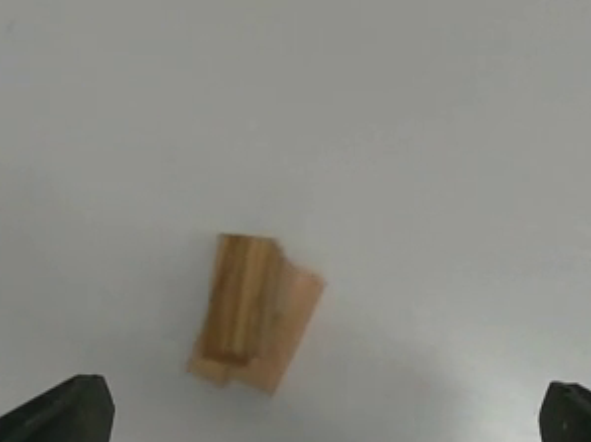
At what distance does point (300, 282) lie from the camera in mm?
451

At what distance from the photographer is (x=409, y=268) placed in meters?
0.469

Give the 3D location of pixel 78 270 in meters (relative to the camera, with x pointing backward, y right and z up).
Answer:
(-0.497, -0.136, -0.032)

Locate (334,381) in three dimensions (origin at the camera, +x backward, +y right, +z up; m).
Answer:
(-0.459, 0.023, -0.096)

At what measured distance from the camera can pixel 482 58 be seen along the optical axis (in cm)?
49.2

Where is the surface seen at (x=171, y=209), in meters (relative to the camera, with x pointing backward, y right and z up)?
(-0.498, -0.077, 0.007)

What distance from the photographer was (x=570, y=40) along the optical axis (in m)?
0.487

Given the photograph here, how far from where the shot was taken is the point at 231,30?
519 millimetres

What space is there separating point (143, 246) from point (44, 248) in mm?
65

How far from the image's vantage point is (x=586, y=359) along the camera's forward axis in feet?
1.452

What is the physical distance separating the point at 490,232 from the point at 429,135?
2.82 inches

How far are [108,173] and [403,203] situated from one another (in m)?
0.189

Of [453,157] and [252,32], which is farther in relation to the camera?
[252,32]

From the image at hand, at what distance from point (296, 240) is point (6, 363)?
0.197 meters

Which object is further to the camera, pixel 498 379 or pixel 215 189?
pixel 215 189

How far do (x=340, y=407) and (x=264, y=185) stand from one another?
14.5 centimetres

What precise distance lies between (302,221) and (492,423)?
16.7 centimetres

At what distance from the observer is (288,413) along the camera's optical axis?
459mm

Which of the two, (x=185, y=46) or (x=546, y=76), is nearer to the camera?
(x=546, y=76)

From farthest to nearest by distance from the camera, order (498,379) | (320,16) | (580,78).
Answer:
(320,16), (580,78), (498,379)

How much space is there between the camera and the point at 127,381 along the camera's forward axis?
47.6cm

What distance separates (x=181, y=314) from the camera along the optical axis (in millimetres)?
481

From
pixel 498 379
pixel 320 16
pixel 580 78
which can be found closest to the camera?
pixel 498 379
